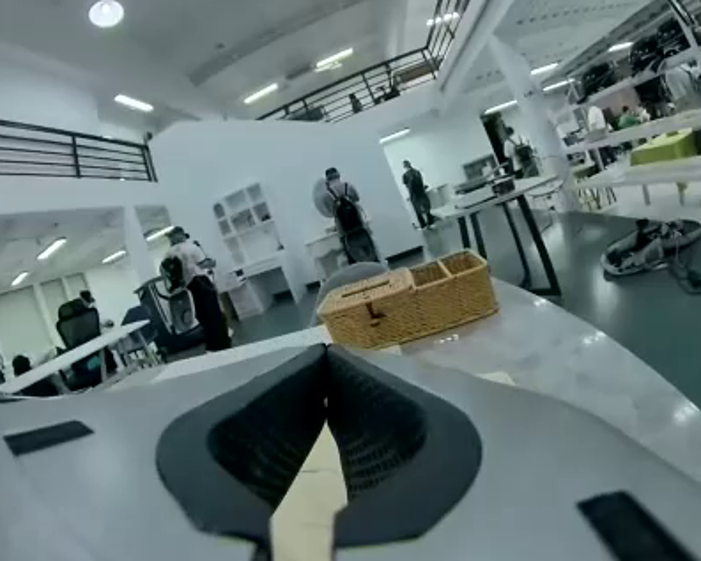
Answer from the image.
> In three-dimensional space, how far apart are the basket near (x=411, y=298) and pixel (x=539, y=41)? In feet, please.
16.3 ft
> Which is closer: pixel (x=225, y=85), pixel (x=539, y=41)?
Pixel (x=539, y=41)
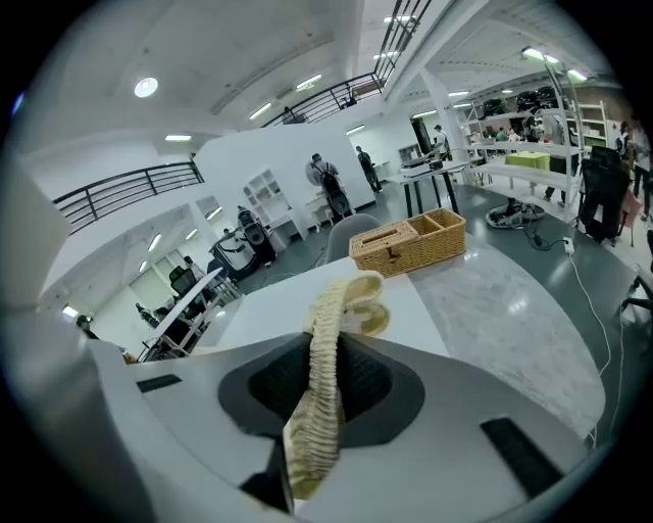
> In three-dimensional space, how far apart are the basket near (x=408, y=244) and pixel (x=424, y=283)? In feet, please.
0.3 ft
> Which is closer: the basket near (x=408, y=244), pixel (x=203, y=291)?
The basket near (x=408, y=244)
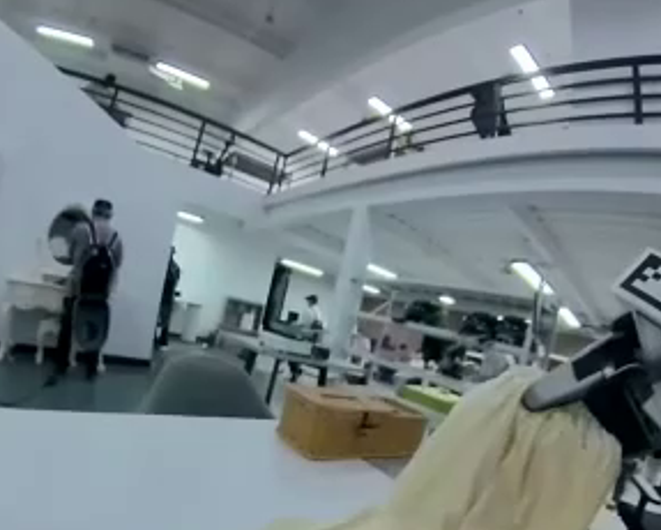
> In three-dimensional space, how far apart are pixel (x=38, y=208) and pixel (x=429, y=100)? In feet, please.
13.9 ft
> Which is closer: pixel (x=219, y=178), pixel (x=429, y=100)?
Pixel (x=429, y=100)
